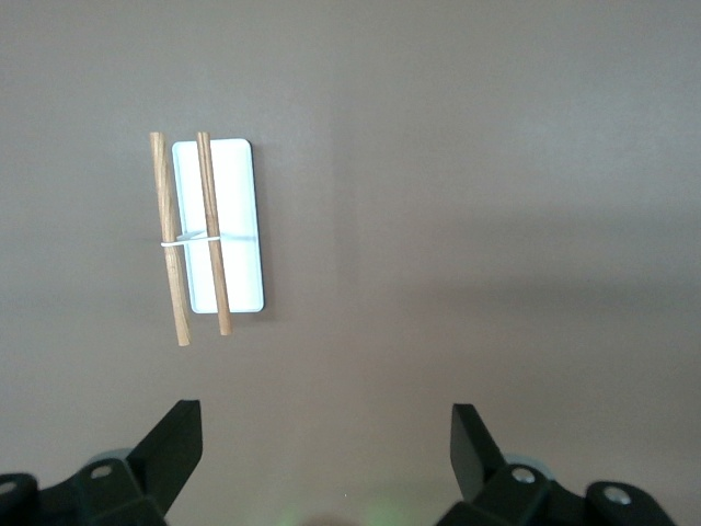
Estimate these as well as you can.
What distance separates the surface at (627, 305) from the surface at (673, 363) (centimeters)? roughly 11.4 centimeters
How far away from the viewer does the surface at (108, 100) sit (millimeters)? 567 millimeters or so.
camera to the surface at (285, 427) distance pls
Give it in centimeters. Approximately 65.6 centimeters.
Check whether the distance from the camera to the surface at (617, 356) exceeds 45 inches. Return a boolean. False
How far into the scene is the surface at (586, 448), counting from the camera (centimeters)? Close to 63.9 centimeters.
